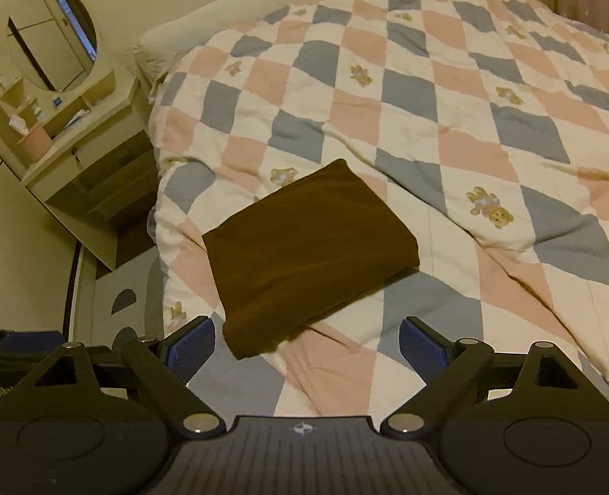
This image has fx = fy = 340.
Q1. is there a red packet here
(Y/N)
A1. N

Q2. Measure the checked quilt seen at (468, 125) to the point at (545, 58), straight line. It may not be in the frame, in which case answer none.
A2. approx. 40.1 centimetres

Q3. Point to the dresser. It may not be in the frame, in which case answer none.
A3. (86, 148)

